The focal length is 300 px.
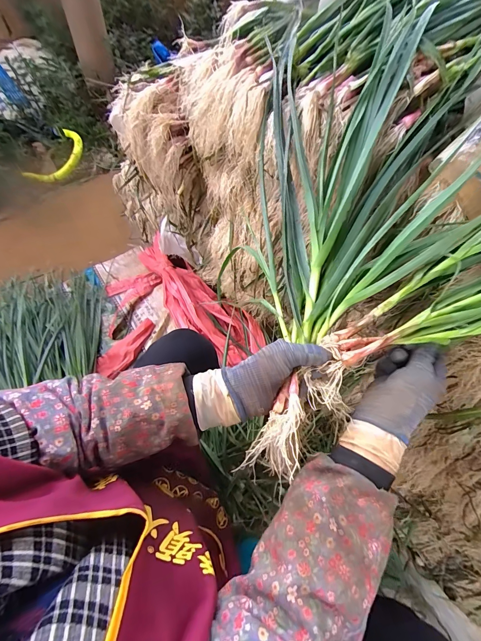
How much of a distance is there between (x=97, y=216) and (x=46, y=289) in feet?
1.56

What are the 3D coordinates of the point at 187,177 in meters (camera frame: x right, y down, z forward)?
(-0.130, -0.354, 0.746)

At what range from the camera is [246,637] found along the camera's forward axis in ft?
0.78

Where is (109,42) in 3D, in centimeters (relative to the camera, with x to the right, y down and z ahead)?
(-67.8, -144.0, 156.6)

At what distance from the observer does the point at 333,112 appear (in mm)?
414

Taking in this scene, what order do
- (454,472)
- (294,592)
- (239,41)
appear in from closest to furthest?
(294,592) < (454,472) < (239,41)

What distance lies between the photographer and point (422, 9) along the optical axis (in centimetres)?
42.5

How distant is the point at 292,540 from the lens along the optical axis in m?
0.29

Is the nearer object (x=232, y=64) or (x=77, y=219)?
(x=232, y=64)

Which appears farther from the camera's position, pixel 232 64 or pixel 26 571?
pixel 232 64

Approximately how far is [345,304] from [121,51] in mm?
2051

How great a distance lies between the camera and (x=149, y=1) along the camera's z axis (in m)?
1.62

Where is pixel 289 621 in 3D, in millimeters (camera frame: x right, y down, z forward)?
(42, 256, 257)

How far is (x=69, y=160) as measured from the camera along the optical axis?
1.47 m

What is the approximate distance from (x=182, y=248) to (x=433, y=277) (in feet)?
2.40

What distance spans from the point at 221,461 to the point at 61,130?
1838mm

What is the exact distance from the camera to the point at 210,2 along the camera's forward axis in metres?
1.93

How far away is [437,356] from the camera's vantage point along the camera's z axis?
0.36m

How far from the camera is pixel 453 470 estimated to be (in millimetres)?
492

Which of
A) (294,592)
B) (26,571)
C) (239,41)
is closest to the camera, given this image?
(26,571)

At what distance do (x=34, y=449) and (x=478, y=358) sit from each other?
514mm

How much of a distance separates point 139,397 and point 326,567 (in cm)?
24.7

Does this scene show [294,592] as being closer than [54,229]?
Yes
